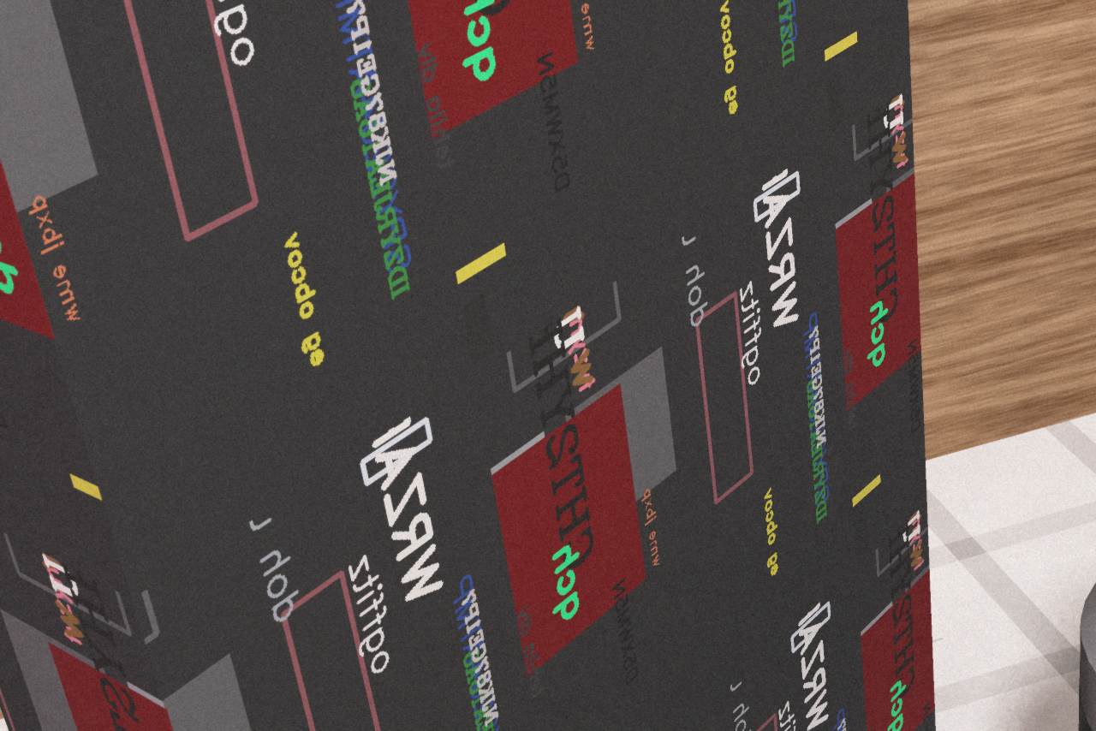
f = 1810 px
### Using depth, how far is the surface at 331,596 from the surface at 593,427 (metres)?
0.059 meters

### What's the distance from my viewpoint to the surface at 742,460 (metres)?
0.335 meters

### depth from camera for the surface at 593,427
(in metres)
0.298 meters

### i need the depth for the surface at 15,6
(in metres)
0.200 meters

